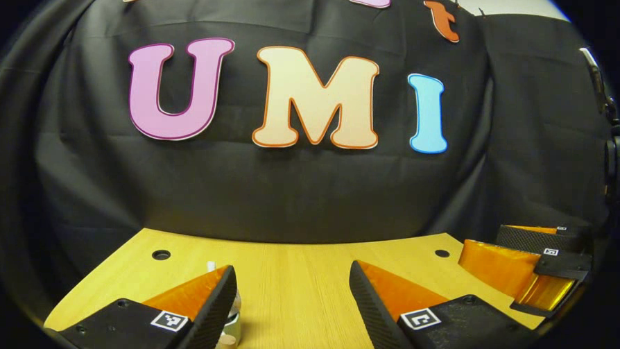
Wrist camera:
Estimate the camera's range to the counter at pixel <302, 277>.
Approximately 476 millimeters
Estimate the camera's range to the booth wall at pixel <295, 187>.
Approximately 574 millimeters
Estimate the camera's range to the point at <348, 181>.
Approximately 600 millimeters
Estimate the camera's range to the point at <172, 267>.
Approximately 406 millimeters
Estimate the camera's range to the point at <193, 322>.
Approximately 66 millimeters
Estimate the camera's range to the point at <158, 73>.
Approximately 408 millimeters
